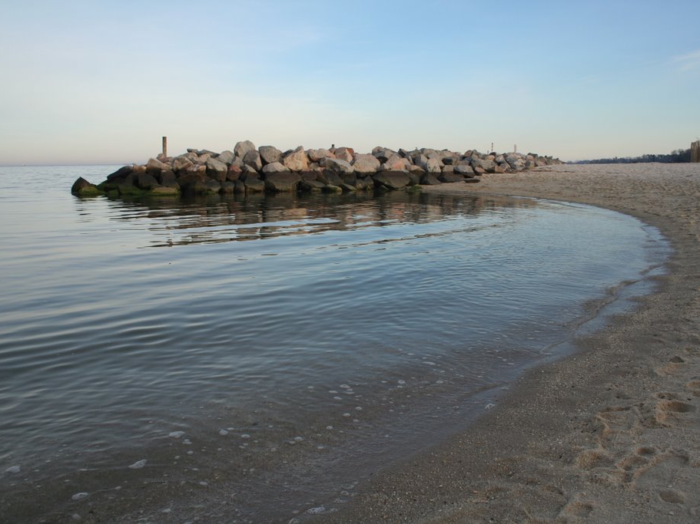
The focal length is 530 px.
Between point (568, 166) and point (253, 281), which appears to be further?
point (568, 166)

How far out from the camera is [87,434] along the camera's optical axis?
363 centimetres

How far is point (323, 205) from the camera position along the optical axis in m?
23.4

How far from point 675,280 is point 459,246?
474 cm

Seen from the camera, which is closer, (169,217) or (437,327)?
(437,327)

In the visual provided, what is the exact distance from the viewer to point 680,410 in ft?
11.9

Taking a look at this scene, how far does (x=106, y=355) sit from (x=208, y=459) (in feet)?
8.06

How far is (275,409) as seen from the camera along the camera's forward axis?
13.0ft

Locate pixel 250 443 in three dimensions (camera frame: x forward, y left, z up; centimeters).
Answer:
(348, 65, -120)

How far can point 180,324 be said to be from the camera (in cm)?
621

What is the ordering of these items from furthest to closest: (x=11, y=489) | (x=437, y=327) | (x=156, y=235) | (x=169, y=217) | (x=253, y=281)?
1. (x=169, y=217)
2. (x=156, y=235)
3. (x=253, y=281)
4. (x=437, y=327)
5. (x=11, y=489)

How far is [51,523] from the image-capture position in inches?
107

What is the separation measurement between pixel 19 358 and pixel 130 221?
43.4ft

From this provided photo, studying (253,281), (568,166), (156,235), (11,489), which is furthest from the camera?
(568,166)

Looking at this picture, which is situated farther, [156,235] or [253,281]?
[156,235]

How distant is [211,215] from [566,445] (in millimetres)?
17706

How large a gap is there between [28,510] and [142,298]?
15.9 feet

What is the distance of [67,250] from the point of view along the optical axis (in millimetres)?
11776

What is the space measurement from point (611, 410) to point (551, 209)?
58.7 feet

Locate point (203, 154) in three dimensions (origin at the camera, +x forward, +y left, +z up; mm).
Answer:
(34374, 9550, 7003)

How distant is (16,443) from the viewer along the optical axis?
3.54m

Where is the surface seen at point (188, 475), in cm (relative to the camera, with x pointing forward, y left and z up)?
(312, 95, -126)

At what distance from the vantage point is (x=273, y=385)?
14.4 feet
